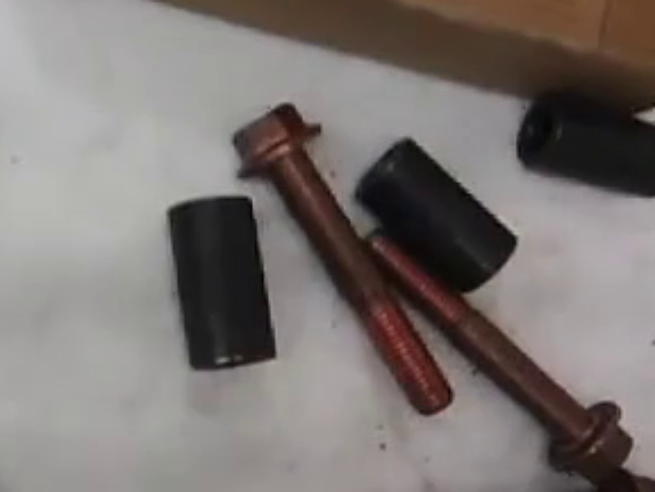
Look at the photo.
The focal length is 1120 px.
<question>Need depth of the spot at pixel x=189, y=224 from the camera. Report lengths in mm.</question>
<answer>The depth is 224 mm.</answer>
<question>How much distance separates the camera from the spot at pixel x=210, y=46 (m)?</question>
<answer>About 0.25 m.</answer>
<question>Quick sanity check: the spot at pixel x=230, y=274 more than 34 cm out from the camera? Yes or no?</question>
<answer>No.</answer>
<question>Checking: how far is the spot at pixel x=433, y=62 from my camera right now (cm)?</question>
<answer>It's about 26 cm away.</answer>
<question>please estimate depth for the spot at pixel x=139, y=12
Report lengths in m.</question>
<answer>About 0.24 m from the camera.</answer>
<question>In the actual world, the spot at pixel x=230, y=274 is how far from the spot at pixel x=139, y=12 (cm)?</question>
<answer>I'd say 6 cm.</answer>
